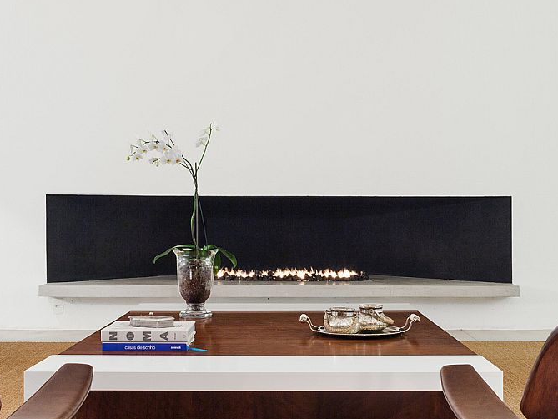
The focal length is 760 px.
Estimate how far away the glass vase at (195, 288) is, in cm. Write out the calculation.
Edges: (195, 249), (188, 320)
True size ≈ 27.5 cm
Size in pixels = √((195 − 188)² + (320 − 249)²) = 71 px
Depth = focal length × true size / size in pixels = 760 × 27.5 / 71 = 294.4 cm
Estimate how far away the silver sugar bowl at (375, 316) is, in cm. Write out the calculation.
Edges: (358, 321), (393, 322)
True size ≈ 12.5 cm
Size in pixels = √((393 − 358)² + (322 − 321)²) = 35 px
Depth = focal length × true size / size in pixels = 760 × 12.5 / 35 = 271.4 cm
